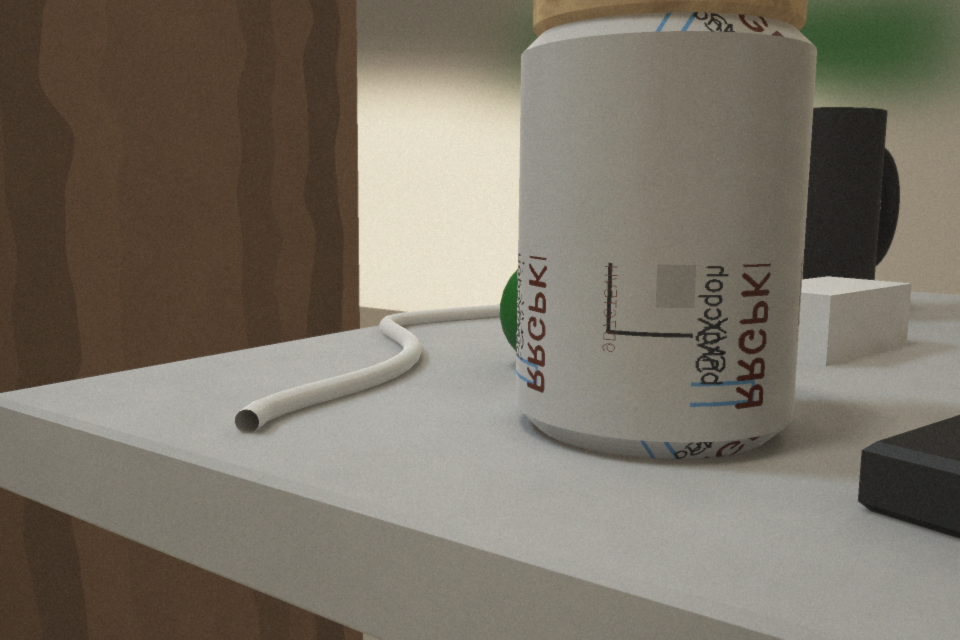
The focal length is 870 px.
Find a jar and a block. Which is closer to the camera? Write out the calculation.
Jar: at (662, 222), depth ≈ 20.1 cm
Block: at (851, 319), depth ≈ 34.1 cm
Comparison: 20.1 < 34.1
Closer: jar
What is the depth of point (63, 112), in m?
0.627
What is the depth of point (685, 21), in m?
0.197
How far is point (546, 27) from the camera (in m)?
0.222
